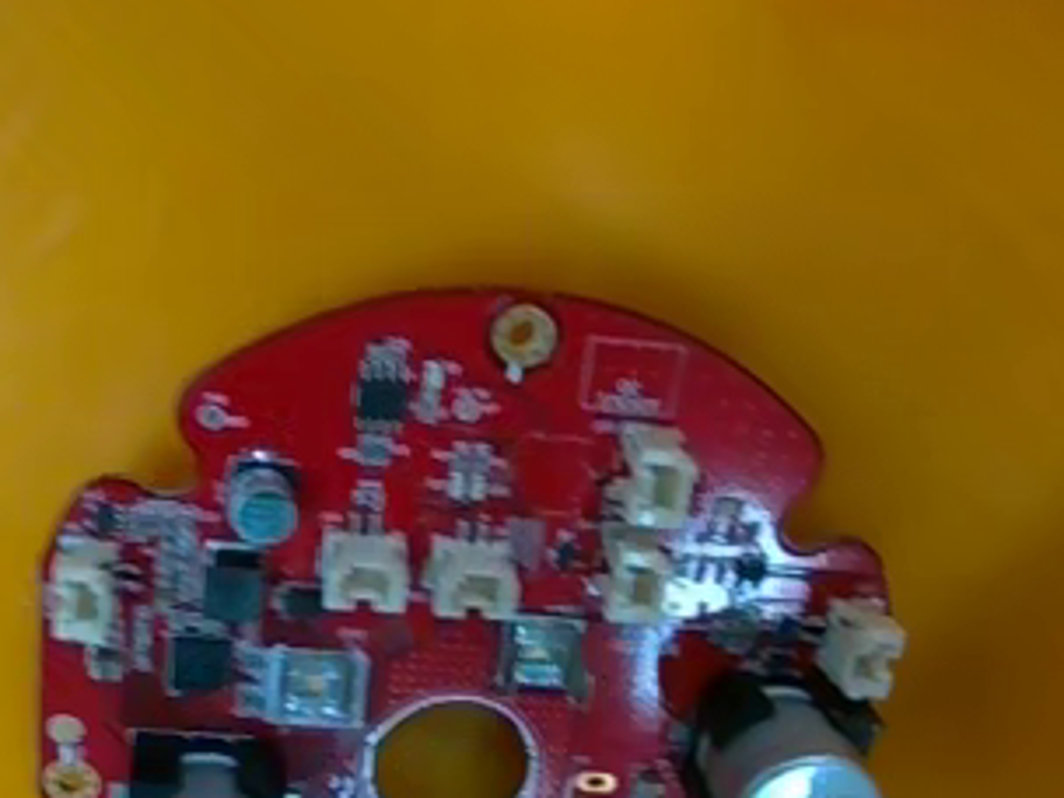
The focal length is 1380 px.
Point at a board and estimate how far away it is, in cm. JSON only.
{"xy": [456, 659], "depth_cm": 14.8}
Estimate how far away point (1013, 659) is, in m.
0.163
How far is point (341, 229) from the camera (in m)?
0.144
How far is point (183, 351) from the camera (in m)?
0.147
